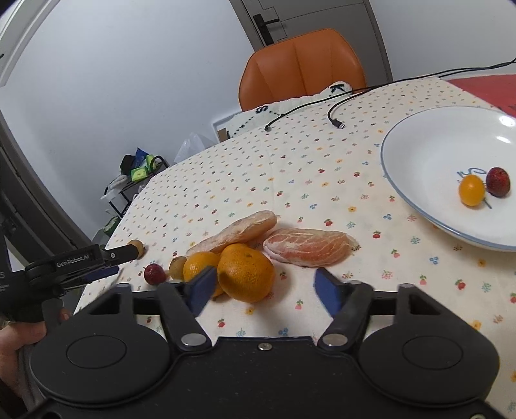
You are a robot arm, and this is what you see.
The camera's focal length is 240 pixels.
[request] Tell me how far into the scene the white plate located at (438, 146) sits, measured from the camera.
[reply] 200 millimeters
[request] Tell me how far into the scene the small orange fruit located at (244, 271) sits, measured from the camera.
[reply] 163 millimeters
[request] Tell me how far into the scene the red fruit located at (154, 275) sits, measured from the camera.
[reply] 231 millimeters
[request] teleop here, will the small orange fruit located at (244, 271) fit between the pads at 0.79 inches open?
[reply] no
